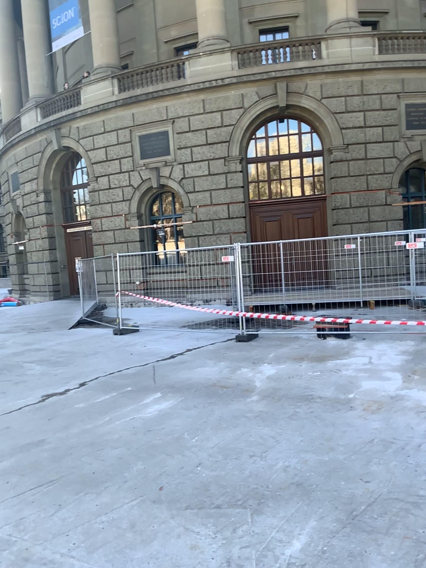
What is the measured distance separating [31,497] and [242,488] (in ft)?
4.82

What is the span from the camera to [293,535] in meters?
2.68

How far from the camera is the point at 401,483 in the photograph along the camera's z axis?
3.21 m

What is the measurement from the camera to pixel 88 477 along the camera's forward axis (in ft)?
11.6

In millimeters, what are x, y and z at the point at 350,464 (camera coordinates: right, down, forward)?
(1047, 1405, 3551)

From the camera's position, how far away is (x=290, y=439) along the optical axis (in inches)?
161

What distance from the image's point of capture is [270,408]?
4.95m

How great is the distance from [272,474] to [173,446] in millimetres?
1013

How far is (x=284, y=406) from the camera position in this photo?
4996 millimetres

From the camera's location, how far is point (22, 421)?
4.93 metres

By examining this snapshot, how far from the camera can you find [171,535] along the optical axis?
8.96 ft

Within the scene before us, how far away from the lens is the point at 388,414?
4559 mm

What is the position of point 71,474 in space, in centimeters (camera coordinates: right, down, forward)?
(-107, 150, 358)

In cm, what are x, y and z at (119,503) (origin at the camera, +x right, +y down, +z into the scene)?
(-61, 150, 311)
